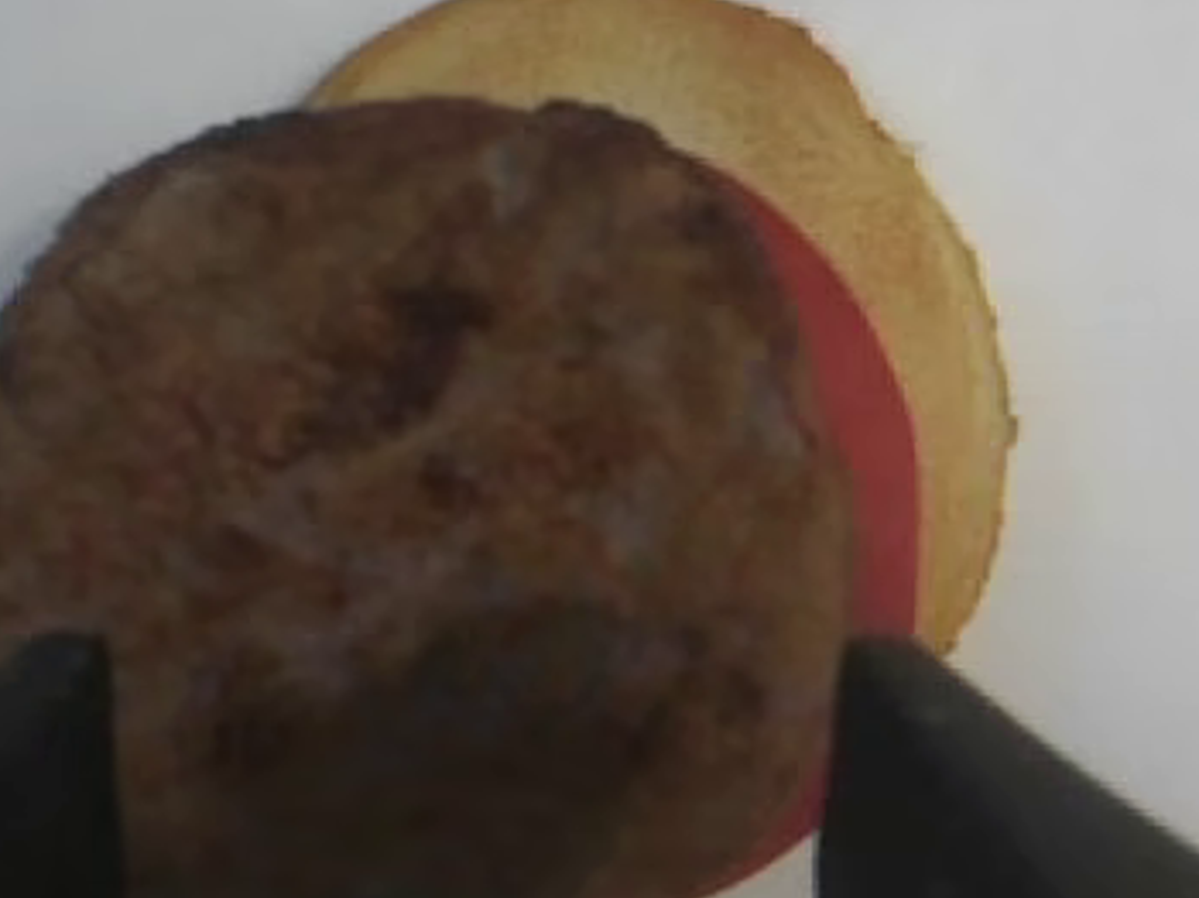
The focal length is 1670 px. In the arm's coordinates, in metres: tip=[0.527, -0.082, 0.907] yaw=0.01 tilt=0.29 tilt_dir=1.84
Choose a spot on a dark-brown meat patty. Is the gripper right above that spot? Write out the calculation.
Dark-brown meat patty: pixel (388, 539)
Where the gripper would land: (499, 648)
Error right in the image ≈ -0.011 m
Error up in the image ≈ 0.010 m
Image right, in the arm's axes = (cos(yaw), sin(yaw)) = (cos(0.01), sin(0.01)) = (1.000, 0.010)
Image up, in the arm's axes = (-sin(yaw), cos(yaw)) = (-0.010, 1.000)
Move = error right × image right + error up × image up = -0.011 × (1.000, 0.010) + 0.010 × (-0.010, 1.000) = (-0.011, 0.010) m
Target = tip + move = (0.527, -0.082) + (-0.011, 0.010) = (0.516, -0.072) m
Distance to move = √((-0.011)² + 0.010²) = 0.015 m
Lined up (within 0.02 m)? 0.015 < 0.02, so yes
